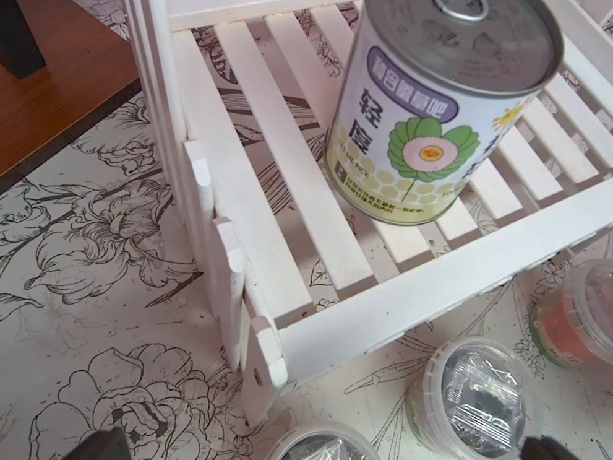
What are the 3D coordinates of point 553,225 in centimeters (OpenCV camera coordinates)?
(12.1, -0.2, 19.7)

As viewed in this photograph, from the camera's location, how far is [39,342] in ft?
0.920

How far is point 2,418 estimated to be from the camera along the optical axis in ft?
0.853

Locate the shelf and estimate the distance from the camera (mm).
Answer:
[458, 275], 179 mm

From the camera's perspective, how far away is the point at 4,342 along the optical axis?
278 mm

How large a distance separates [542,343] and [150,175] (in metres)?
0.333

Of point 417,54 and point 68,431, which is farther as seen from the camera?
point 68,431

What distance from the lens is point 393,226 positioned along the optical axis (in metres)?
0.197

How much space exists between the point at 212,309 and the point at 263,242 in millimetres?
130

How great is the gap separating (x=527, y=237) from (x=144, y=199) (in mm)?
272

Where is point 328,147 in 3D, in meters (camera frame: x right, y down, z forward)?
(0.011, -0.038, 0.204)

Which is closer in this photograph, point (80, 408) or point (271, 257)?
point (271, 257)

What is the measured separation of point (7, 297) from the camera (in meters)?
0.290

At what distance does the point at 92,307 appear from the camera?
0.963 feet

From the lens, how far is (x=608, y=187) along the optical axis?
213mm

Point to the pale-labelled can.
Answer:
(445, 94)

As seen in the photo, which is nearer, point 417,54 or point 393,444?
point 417,54

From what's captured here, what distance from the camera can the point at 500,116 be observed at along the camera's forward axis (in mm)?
138

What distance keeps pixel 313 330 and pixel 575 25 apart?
269 mm
